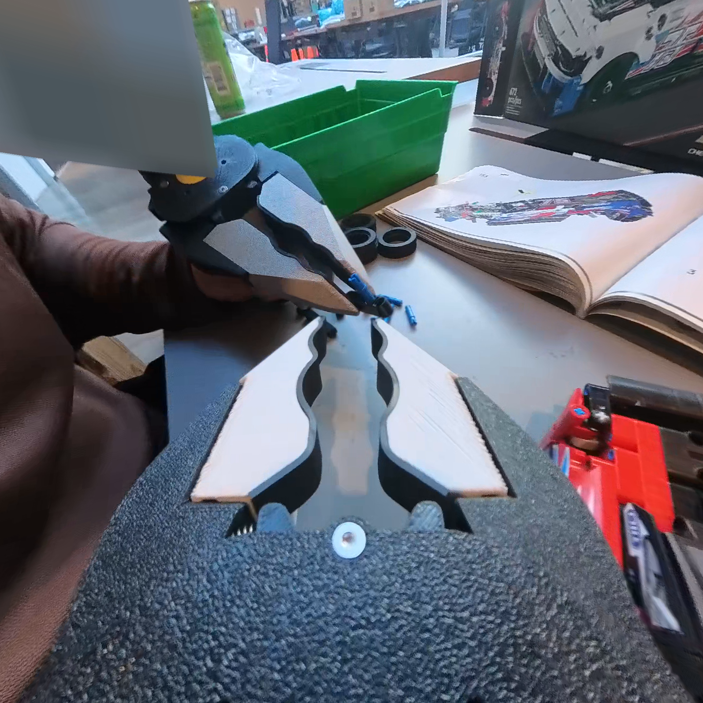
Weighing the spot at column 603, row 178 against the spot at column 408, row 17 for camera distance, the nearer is the spot at column 603, row 178.
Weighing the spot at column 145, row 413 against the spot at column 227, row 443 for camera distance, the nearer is the spot at column 227, row 443.
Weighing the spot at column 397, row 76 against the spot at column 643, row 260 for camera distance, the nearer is the spot at column 643, row 260.
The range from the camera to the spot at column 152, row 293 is 26.9 centimetres.
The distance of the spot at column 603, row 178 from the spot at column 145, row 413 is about 58.6 centimetres.
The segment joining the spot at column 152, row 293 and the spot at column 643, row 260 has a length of 41.2 centimetres.
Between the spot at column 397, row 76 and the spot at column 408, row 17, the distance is 287.3 centimetres.
